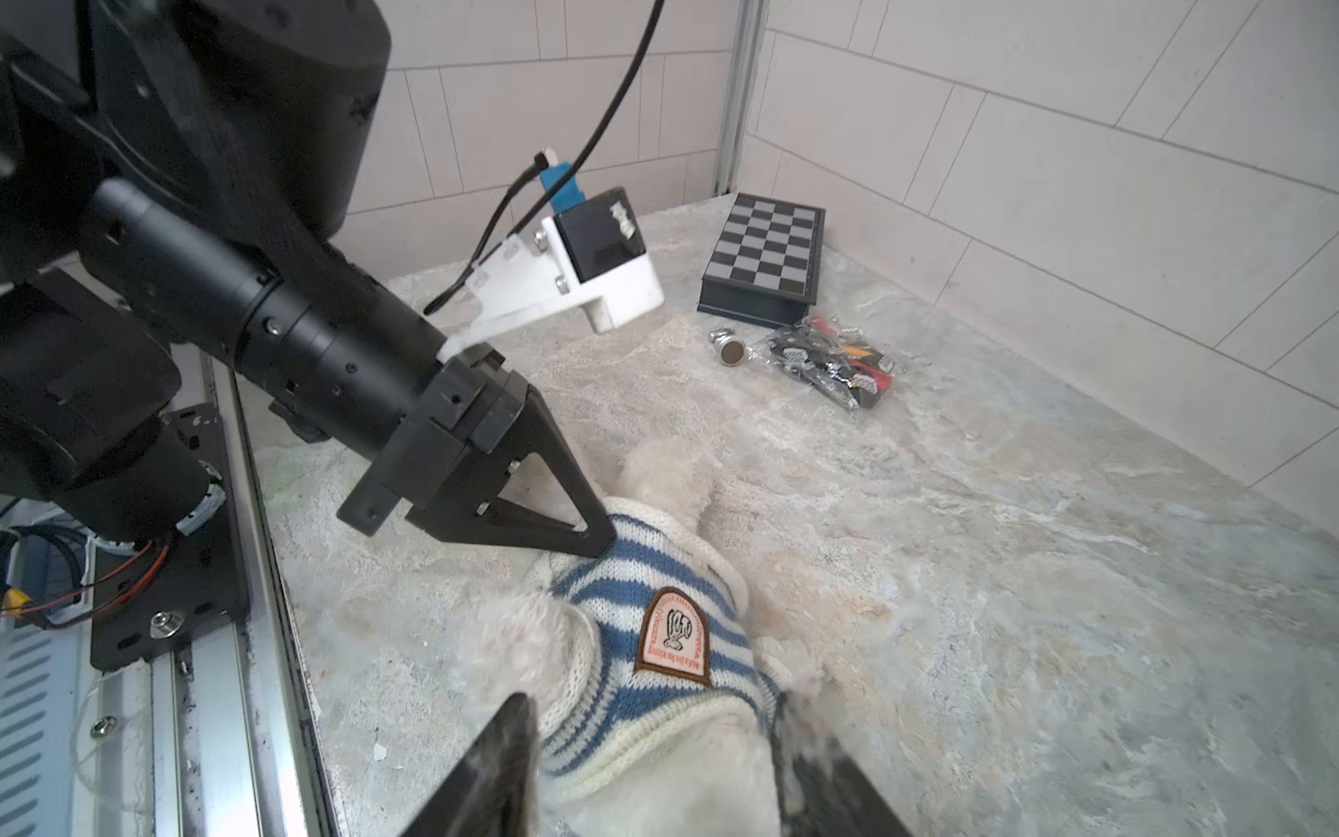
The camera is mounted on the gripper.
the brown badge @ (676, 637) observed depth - 19.4 centimetres
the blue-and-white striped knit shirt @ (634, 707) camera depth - 17.6 centimetres
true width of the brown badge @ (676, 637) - 3.0 centimetres
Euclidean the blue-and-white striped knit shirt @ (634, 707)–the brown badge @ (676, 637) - 3.0 centimetres
